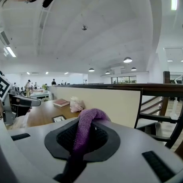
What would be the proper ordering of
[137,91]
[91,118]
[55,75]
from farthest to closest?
[55,75] > [137,91] > [91,118]

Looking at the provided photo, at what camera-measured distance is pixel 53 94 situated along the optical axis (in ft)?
5.983

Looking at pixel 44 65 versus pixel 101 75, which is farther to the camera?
pixel 101 75

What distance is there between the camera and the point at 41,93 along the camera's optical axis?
5.719 ft

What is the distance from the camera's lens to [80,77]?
5.660 metres

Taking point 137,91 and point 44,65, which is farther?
point 44,65

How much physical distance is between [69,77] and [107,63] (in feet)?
13.266

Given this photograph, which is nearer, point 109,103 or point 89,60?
point 109,103

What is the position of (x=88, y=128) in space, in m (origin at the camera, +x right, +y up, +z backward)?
(-0.004, -0.052, -0.077)

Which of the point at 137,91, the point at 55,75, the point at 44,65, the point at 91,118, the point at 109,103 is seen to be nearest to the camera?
the point at 91,118

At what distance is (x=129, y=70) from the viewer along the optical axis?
17.444 ft

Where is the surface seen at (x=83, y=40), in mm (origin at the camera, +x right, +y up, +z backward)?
(-378, 2846, -2629)

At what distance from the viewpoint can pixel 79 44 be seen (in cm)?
300.4

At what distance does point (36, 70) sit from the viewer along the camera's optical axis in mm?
3212

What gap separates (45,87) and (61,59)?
3.349 metres

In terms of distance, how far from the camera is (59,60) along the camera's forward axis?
4046 millimetres

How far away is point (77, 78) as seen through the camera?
559.0 cm

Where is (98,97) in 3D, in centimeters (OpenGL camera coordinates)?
(6.1, -5.7, -53.2)

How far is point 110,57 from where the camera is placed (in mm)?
4706

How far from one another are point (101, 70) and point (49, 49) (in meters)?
5.058

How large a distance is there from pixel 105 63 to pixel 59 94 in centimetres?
560.5

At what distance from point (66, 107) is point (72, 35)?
3.399 m

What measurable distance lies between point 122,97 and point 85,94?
38.6 cm
